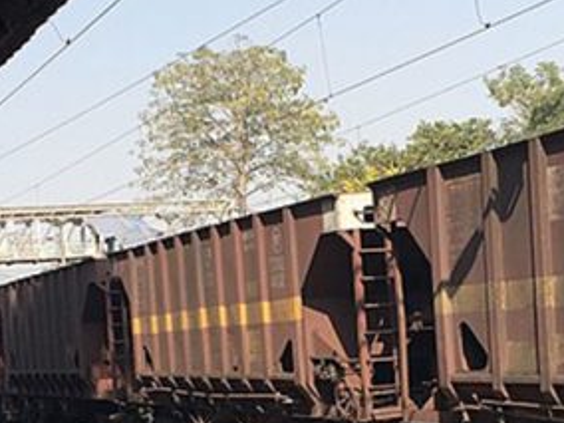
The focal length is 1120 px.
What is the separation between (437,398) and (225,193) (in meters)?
36.7

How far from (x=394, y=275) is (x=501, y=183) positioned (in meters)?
1.96

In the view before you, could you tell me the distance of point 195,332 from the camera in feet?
45.9

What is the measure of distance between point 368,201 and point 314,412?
7.50 feet

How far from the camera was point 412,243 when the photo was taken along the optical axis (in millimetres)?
10738

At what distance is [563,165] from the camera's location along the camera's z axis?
8308mm

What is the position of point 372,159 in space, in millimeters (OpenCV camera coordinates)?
(3058, -1729, 37831)

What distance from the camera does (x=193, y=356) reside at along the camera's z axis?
1403 cm

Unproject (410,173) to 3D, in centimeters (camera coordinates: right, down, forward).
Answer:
(115, -34, 1005)

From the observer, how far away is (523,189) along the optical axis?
8671mm

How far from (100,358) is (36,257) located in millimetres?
41265

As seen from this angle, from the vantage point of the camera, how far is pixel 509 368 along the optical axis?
28.7 ft

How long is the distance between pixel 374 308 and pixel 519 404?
102 inches

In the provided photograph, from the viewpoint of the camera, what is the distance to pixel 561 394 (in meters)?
8.16

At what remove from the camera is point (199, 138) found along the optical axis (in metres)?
45.8

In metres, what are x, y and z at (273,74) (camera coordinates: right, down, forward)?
(-0.34, -5.41, 44.65)

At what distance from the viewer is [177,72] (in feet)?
148
